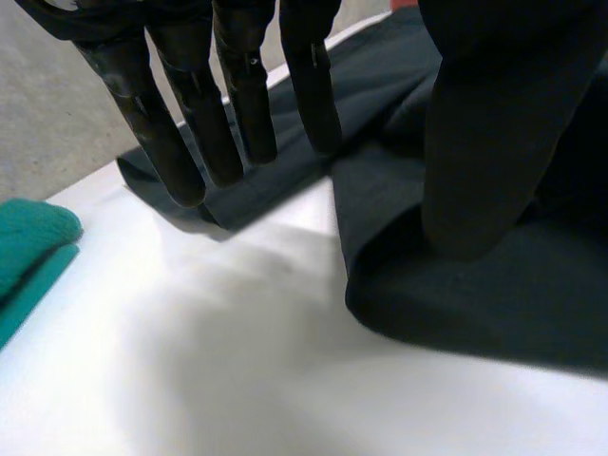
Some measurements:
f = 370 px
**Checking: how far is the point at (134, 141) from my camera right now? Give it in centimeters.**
62.2 centimeters.

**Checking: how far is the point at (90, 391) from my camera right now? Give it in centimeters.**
16.8 centimeters.

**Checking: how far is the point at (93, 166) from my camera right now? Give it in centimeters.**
58.7 centimeters.

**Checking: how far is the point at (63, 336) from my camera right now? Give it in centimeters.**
21.1 centimeters.

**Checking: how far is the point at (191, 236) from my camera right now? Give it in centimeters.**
25.8 centimeters.

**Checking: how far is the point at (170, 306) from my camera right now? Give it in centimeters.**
20.1 centimeters.

